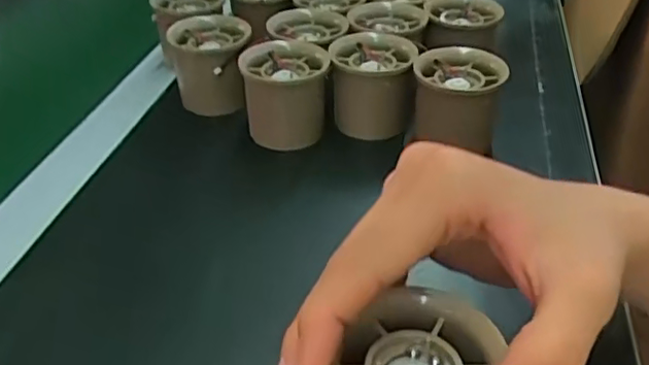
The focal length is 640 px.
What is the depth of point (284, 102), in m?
0.390
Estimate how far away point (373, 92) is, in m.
0.396
